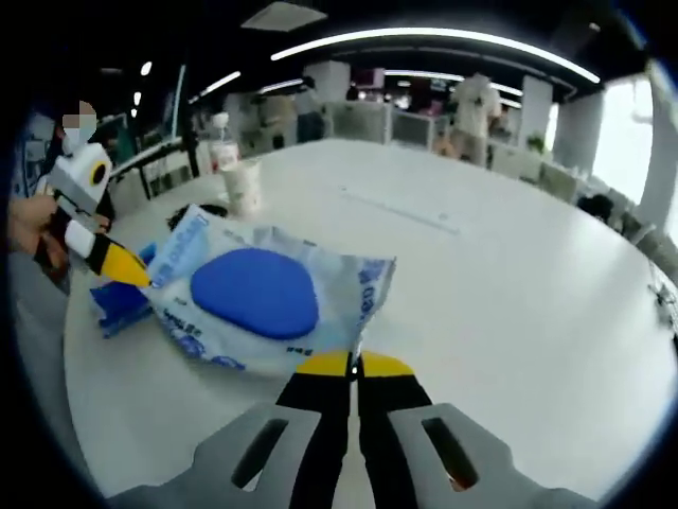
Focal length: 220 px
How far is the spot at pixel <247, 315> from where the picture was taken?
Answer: About 151 millimeters.
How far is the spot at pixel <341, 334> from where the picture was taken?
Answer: About 137 millimeters.
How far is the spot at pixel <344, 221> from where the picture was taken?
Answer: About 327 millimeters.
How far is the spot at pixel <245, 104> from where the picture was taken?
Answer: About 4001 millimeters.
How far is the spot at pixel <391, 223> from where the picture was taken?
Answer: About 324 millimeters.
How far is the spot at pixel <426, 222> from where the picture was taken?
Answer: About 332 millimeters.
